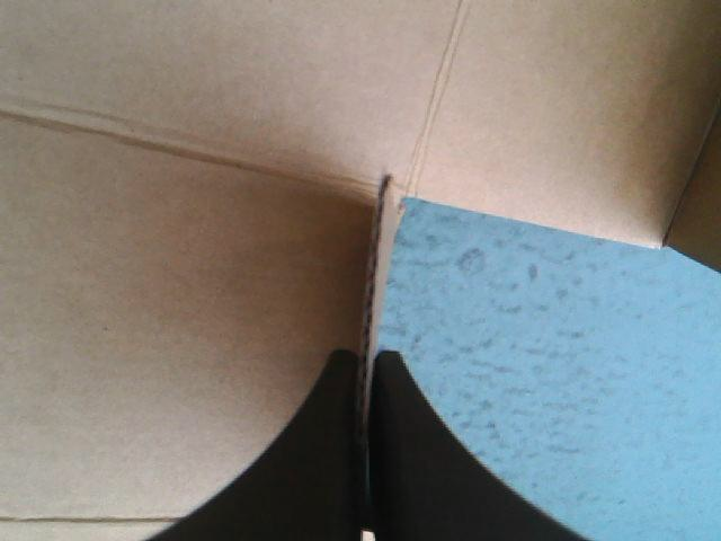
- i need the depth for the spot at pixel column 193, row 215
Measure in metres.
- 0.147 metres
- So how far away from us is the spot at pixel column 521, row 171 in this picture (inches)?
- 6.7 inches
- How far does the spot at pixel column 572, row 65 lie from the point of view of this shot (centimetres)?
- 16.3 centimetres
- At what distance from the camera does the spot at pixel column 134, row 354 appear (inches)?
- 6.1 inches
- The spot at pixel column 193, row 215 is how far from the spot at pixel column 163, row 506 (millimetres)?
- 93 millimetres
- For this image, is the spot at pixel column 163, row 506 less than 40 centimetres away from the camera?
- yes
